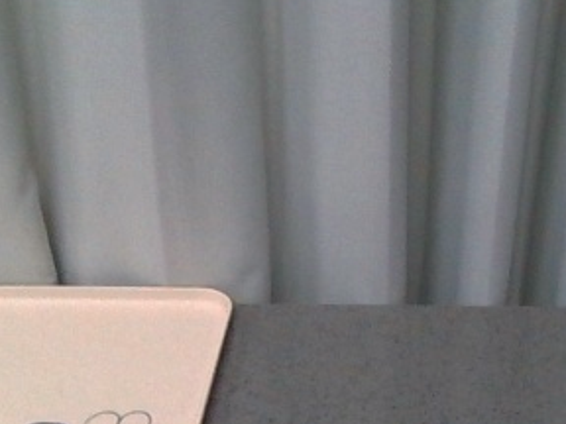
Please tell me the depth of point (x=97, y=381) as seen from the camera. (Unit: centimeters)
60 centimeters
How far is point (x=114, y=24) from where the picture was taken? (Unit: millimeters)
601 millimeters
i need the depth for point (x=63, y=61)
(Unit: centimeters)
62 centimeters
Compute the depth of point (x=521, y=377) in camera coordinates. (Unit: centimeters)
59 centimeters
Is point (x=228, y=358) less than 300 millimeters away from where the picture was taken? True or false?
false
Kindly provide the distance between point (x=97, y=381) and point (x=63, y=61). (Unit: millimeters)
247 millimeters
